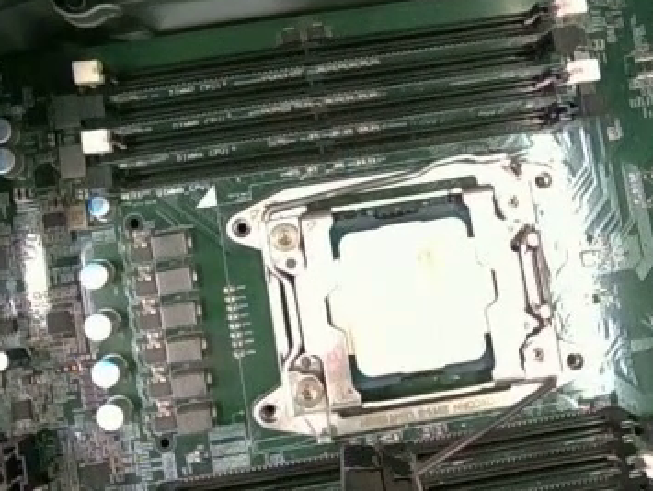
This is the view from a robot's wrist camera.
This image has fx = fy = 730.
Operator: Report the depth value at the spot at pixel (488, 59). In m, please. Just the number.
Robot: 0.223
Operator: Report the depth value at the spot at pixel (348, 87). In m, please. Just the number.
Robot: 0.220
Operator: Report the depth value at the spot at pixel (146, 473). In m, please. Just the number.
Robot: 0.221
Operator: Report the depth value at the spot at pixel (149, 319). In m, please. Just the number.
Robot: 0.220
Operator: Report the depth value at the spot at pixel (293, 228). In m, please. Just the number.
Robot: 0.216
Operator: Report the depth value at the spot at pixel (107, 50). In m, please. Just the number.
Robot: 0.221
